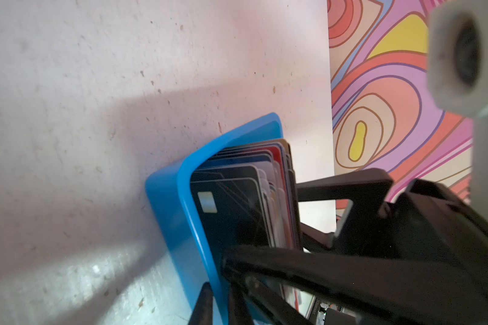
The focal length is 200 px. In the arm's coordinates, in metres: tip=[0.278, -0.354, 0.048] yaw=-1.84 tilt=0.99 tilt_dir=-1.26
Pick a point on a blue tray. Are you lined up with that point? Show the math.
Blue tray: at (203, 272)
Where the gripper would land, going straight down: (168, 275)
Gap right in the image ≈ -0.010 m (as if seen from straight overhead; perspective puts the point's pixel right of the landing spot)
Gap up in the image ≈ 0.014 m
Image right, in the arm's axes = (cos(yaw), sin(yaw)) = (cos(-1.84), sin(-1.84)) = (-0.266, -0.964)
Image up, in the arm's axes = (-sin(yaw), cos(yaw)) = (0.964, -0.266)
Move = gap right × image right + gap up × image up = -0.010 × (-0.266, -0.964) + 0.014 × (0.964, -0.266) = (0.016, 0.006) m
New position = tip + move = (0.278, -0.354) + (0.016, 0.006) = (0.294, -0.348) m
Length of the move = √(0.016² + 0.006²) = 0.017 m
Lined up (within 0.02 m)? 0.017 < 0.02, so yes
